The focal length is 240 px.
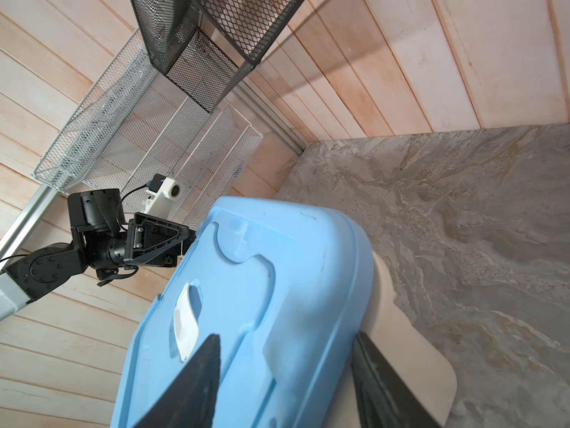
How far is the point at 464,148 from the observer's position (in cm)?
30.6

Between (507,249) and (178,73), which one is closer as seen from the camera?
(507,249)

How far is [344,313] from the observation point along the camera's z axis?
9.3 centimetres

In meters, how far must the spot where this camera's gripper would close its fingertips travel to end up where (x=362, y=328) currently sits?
0.033

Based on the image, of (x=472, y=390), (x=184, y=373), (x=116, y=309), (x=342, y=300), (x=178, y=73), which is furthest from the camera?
(x=116, y=309)

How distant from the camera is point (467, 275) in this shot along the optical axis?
23.5cm

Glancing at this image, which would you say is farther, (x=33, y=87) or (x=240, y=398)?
(x=33, y=87)

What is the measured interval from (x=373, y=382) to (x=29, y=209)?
0.723 m

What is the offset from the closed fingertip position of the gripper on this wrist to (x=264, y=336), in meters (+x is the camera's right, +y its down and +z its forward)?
(-0.009, 0.005, 0.019)

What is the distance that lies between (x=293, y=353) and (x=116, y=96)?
55.6cm

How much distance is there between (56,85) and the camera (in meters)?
0.510

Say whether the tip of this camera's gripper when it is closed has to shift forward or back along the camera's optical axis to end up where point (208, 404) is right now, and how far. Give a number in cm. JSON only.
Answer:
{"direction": "back", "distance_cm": 3.3}

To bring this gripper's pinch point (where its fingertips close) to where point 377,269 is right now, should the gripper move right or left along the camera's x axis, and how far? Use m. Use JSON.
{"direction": "right", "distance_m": 0.042}

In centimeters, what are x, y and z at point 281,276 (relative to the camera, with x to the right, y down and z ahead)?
(-0.2, 3.2, 13.1)

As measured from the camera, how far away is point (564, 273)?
18.7 centimetres

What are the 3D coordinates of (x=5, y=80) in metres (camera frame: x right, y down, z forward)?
(-0.565, -0.255, 0.478)

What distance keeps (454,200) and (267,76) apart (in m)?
0.455

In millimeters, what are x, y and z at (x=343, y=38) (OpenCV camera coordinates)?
(81, -229, 327)

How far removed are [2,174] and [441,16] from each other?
81.3 centimetres

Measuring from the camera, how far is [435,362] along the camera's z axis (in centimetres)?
17.9

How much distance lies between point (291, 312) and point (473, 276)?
0.219m

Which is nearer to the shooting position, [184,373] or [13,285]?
[184,373]

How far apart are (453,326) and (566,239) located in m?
0.112

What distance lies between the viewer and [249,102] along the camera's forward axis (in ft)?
2.118

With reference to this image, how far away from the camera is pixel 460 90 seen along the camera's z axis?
280mm

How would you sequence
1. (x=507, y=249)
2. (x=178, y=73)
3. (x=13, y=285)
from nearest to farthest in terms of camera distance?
(x=507, y=249) → (x=13, y=285) → (x=178, y=73)

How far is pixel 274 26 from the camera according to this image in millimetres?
205
